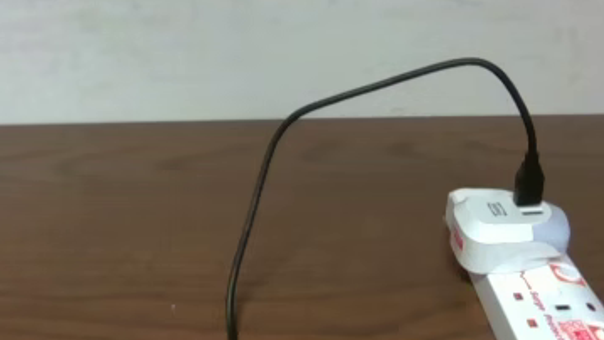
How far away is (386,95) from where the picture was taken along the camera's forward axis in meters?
0.62

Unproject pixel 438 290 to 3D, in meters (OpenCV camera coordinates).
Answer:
(0.091, 0.080, 0.357)

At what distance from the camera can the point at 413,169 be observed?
19.78 inches

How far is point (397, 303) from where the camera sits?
0.35 m

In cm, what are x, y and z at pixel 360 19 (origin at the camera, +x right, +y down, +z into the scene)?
(6.3, -15.8, 58.4)

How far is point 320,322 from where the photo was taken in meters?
0.34

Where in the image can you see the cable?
(233, 322)

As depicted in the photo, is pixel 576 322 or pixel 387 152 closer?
pixel 576 322

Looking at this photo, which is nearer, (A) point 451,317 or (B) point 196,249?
(A) point 451,317

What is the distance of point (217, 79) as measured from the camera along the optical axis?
2.019 ft

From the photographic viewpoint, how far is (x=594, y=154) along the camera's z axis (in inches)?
20.13

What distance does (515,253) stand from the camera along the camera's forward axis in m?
0.33

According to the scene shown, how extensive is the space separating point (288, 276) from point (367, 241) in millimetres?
70

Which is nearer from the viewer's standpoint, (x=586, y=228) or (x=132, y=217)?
(x=586, y=228)

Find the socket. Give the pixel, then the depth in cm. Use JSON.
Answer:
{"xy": [540, 307], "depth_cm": 30.5}

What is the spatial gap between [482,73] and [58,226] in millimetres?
458

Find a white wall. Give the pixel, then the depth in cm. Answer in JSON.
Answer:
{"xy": [283, 2], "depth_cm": 57.7}

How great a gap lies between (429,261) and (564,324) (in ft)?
0.35

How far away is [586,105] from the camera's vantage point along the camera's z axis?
62.5 cm

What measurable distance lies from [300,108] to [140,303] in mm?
299
